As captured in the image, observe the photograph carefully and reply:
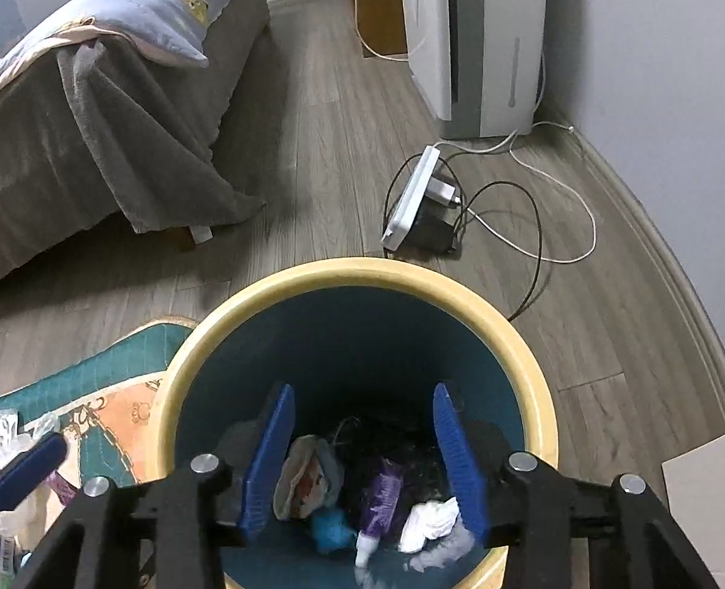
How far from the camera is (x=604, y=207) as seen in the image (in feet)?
2.014

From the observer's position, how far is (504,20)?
0.560 metres

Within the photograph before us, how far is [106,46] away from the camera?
1.253 feet

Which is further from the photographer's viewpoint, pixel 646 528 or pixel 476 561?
pixel 476 561

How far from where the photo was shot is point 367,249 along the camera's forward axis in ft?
2.098

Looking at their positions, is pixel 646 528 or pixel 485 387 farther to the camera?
pixel 485 387

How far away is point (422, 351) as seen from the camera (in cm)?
30.1

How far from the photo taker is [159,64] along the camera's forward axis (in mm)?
478

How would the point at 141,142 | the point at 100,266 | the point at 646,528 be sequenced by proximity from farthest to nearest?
the point at 100,266, the point at 141,142, the point at 646,528

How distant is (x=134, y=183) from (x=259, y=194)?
1.011 feet

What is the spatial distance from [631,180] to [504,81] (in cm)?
34.3

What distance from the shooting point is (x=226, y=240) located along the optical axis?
0.699 m

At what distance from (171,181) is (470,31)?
2.055 feet

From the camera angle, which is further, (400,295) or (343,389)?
(343,389)

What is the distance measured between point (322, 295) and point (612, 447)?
432 mm

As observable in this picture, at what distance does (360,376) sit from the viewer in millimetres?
364

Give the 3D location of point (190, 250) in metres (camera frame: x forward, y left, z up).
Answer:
(0.698, 0.344, 0.089)

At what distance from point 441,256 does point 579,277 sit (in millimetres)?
240

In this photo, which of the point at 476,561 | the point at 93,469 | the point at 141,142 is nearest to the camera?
the point at 476,561

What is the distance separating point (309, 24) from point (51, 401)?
2080 millimetres

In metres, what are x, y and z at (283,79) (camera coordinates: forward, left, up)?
(1.157, 0.280, 0.761)

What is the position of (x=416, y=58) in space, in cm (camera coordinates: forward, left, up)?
(84.4, -14.1, 62.1)

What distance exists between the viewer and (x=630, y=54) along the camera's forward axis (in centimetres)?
41.5
